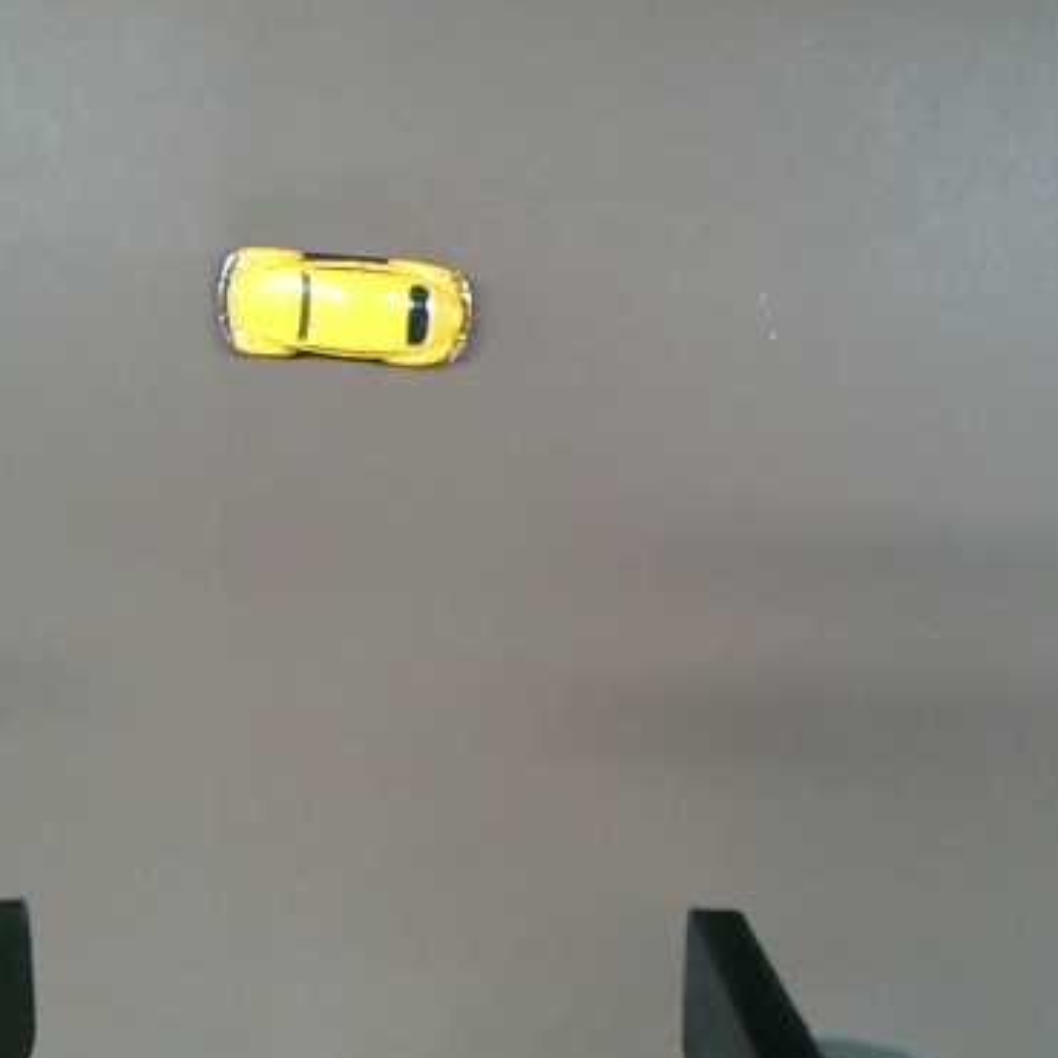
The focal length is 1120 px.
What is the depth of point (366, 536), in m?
0.540
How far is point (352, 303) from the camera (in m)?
0.480
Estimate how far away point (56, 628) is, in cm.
55.0
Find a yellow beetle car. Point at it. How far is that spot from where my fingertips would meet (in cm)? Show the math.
Where the fingertips would meet: pixel (368, 932), depth ≈ 16.4 cm
Yellow beetle car: pixel (283, 300), depth ≈ 48.4 cm
Ahead = object depth − fingertip depth = 48.4 − 16.4 = 32.0 cm
Right of the fingertips ≈ -5.8 cm
Down from the fingertips ≈ -15.9 cm
Total distance = √(ahead² + right² + down²) = √(32.0² + (-5.8)² + (-15.9)²) = 36.2 cm
